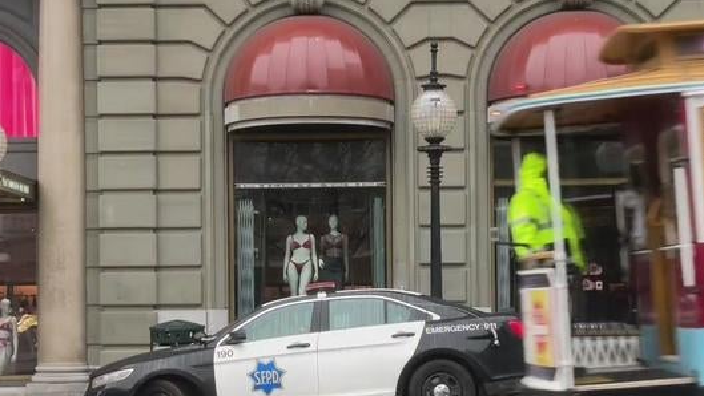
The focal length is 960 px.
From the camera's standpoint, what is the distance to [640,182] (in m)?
8.02

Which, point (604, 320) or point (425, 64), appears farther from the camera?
point (425, 64)

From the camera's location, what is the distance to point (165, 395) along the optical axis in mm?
10821

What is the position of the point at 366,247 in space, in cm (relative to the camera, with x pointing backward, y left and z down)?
(-1638, -25, 85)

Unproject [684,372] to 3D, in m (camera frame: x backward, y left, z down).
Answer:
(-6.91, -2.39, 1.26)

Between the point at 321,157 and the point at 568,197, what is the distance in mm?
8973

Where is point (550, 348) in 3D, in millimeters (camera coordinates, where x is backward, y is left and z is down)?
(-7077, -1462, 1114)

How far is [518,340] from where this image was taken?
36.1 feet

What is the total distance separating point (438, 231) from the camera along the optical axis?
13.0 meters

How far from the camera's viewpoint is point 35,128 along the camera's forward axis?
54.7ft

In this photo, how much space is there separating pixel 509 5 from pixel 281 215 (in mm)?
5225

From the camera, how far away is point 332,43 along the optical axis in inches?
608

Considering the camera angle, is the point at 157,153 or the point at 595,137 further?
the point at 157,153

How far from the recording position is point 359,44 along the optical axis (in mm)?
15774

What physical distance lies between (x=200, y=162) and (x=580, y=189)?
938cm

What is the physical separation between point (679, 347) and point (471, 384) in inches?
156

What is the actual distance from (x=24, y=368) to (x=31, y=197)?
3.04 meters

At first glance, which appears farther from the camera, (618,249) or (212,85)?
(212,85)

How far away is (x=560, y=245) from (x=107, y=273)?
10.4 m

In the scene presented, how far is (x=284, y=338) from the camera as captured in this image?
35.7ft

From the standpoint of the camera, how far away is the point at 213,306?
1590cm
